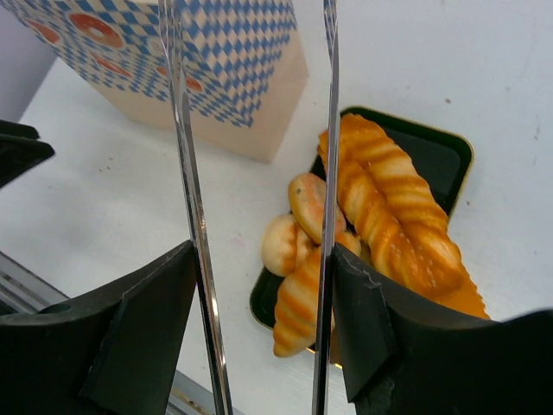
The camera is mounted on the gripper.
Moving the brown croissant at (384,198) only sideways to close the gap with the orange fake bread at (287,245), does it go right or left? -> Left
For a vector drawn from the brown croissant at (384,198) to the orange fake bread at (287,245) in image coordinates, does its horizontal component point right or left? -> Left
